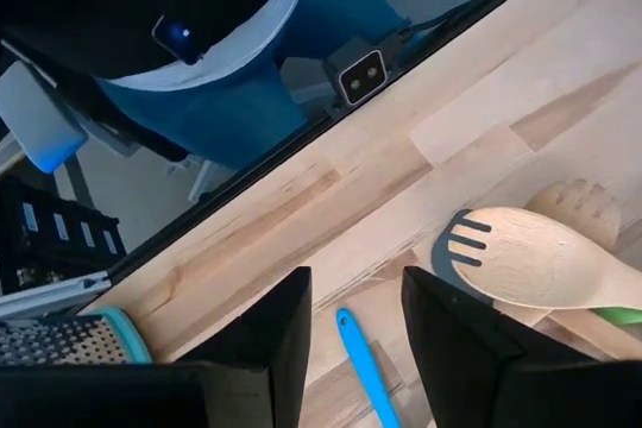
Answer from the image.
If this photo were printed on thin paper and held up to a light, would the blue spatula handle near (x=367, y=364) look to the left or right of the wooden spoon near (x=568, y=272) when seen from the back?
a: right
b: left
a
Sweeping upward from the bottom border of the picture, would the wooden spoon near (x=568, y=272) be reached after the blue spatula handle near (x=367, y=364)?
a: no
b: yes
b
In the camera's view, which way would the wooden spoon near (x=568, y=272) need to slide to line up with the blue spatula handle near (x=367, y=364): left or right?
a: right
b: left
b
